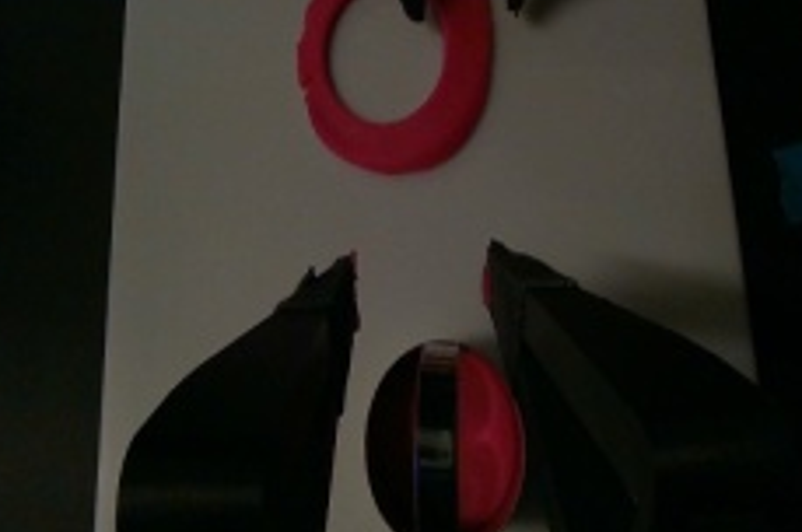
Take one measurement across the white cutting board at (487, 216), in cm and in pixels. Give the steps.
Physical size ≈ 25.7 cm
Edges: (118, 197), (733, 229)
Size in the image = √((733 - 118)² + (229 - 197)²) = 616 px
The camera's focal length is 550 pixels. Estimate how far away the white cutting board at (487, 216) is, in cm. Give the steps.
Distance = focal length × physical size / size in the image = 550 × 25.7 / 616 = 22.9 cm
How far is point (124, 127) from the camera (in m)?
0.25
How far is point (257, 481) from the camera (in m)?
0.07
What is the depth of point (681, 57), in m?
0.22
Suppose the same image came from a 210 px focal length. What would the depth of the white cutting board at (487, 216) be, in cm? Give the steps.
Distance = focal length × physical size / size in the image = 210 × 25.7 / 616 = 8.8 cm
